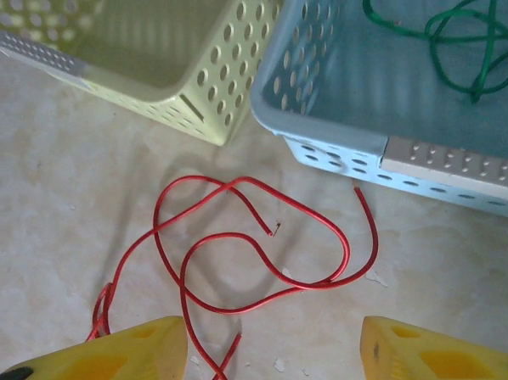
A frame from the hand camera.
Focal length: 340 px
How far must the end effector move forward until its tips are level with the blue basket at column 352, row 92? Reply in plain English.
Ignoring sideways offset, the blue basket at column 352, row 92 is ahead of the fingertips along the tool axis by 172 millimetres.
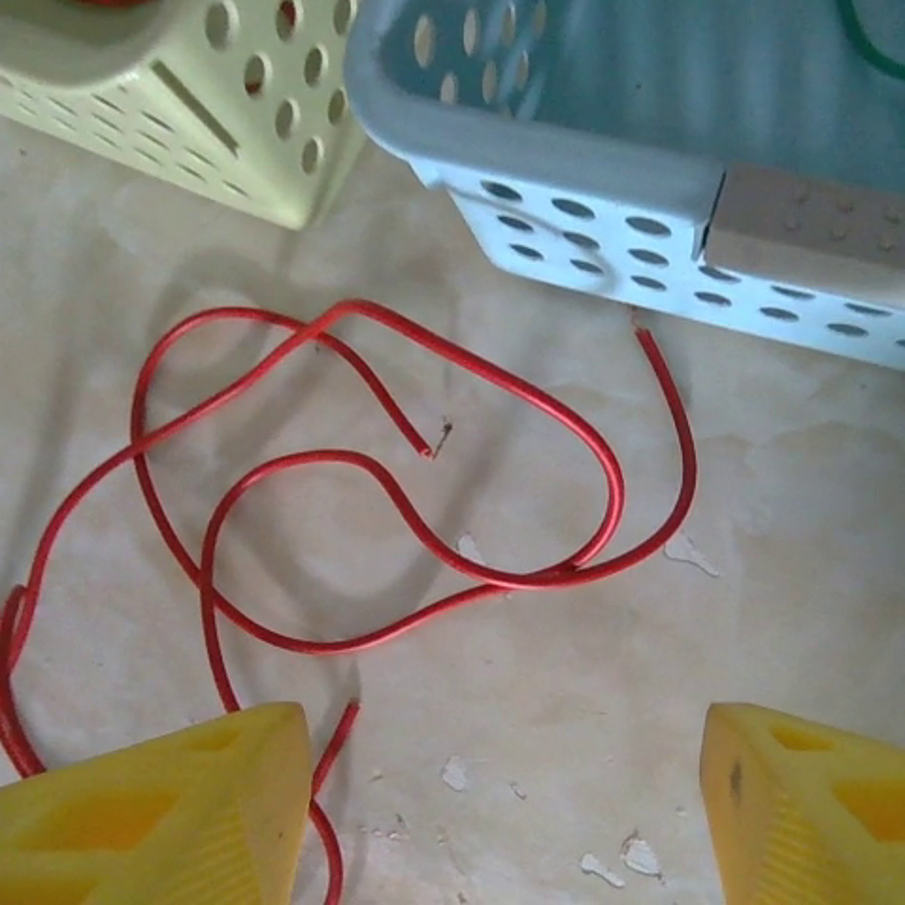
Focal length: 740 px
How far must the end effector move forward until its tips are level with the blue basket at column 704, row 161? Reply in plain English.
Ignoring sideways offset, the blue basket at column 704, row 161 is ahead of the fingertips along the tool axis by 47 millimetres.
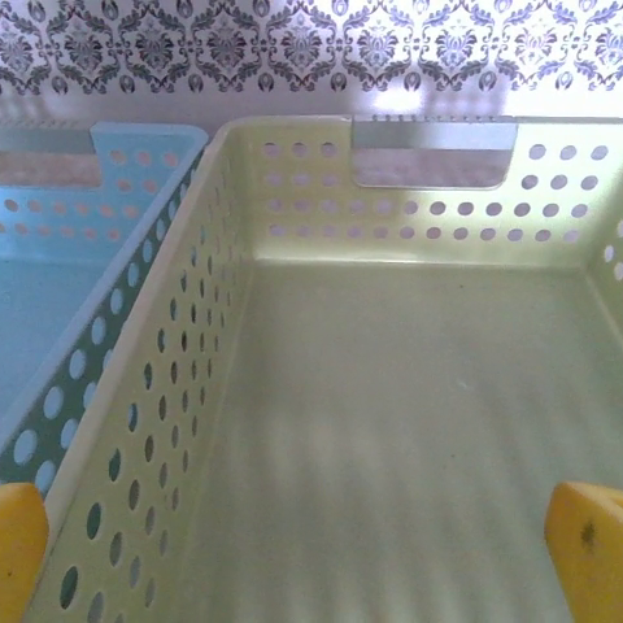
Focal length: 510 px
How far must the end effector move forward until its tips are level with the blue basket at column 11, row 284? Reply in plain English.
Ignoring sideways offset, the blue basket at column 11, row 284 is ahead of the fingertips along the tool axis by 205 millimetres.
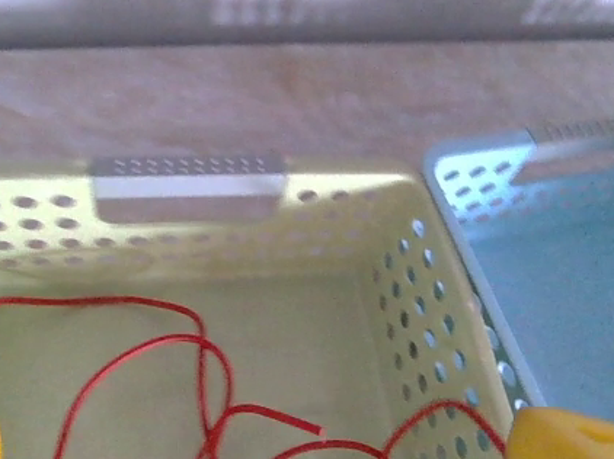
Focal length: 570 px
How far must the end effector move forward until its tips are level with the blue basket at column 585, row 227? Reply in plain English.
Ignoring sideways offset, the blue basket at column 585, row 227 is ahead of the fingertips along the tool axis by 243 millimetres.
